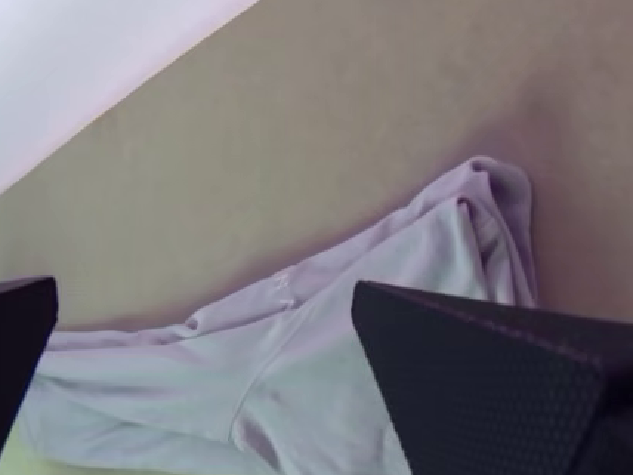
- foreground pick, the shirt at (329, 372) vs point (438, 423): point (438, 423)
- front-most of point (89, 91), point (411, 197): point (411, 197)
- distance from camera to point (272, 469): 337 mm
